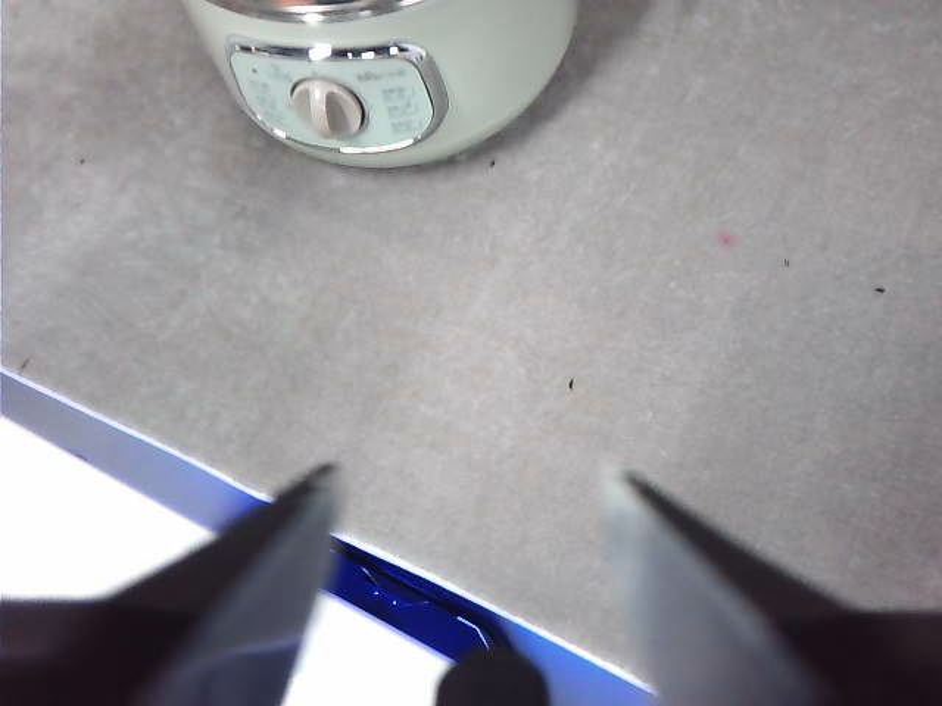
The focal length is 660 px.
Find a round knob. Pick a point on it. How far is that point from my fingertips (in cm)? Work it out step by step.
Where the fingertips would meet: pixel (482, 478), depth ≈ 13.4 cm
Round knob: pixel (328, 106), depth ≈ 35.8 cm
Ahead = object depth − fingertip depth = 35.8 − 13.4 = 22.4 cm
Right of the fingertips ≈ -8.3 cm
Down from the fingertips ≈ -15.8 cm
Distance = √(ahead² + right² + down²) = √(22.4² + (-8.3)² + (-15.8)²) = 28.6 cm
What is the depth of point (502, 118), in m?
0.414
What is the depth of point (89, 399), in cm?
40.9
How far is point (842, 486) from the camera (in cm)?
34.7
